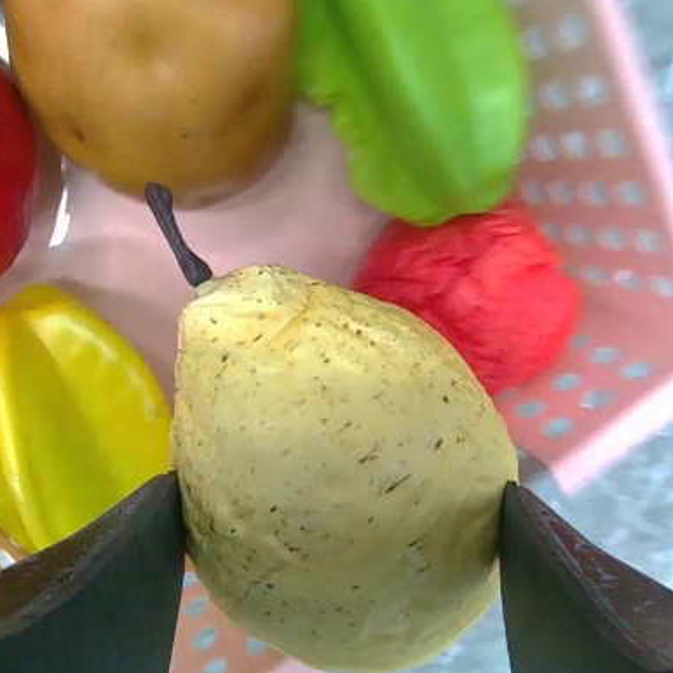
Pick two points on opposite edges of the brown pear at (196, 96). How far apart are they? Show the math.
Physical size ≈ 6.2 cm
Edges: (27, 96), (295, 96)
Size in pixels = 295 − 27 = 268 px
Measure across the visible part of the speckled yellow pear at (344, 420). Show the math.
Physical size ≈ 5.8 cm
Edges: (173, 438), (492, 405)
Size in pixels = √((492 − 173)² + (438 − 405)²) = 321 px
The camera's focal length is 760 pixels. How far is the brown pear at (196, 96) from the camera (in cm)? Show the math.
Distance = focal length × physical size ÷ size in pixels = 760 × 6.2 ÷ 268 = 17.6 cm
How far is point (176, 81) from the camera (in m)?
0.17
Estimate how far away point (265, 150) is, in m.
0.19
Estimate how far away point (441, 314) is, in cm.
20.5
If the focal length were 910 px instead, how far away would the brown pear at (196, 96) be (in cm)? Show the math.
Distance = focal length × physical size ÷ size in pixels = 910 × 6.2 ÷ 268 = 21.1 cm
